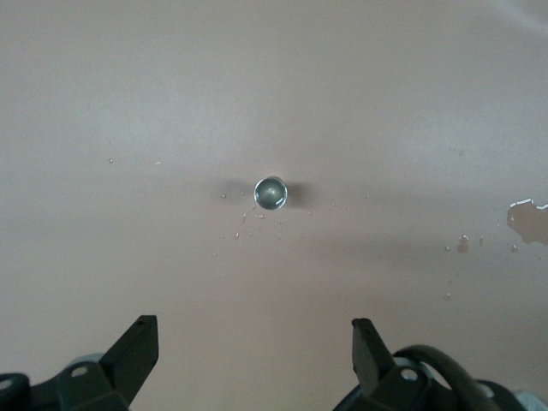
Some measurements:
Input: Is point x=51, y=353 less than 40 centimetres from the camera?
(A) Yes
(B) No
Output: (B)
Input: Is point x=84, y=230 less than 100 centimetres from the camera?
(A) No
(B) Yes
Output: (B)
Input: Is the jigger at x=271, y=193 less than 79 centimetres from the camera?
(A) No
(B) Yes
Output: (B)
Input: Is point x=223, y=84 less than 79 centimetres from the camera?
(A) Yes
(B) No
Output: (A)
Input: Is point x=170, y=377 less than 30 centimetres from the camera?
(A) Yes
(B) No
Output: (B)
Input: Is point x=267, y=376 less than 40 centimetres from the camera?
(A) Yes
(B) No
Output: (B)
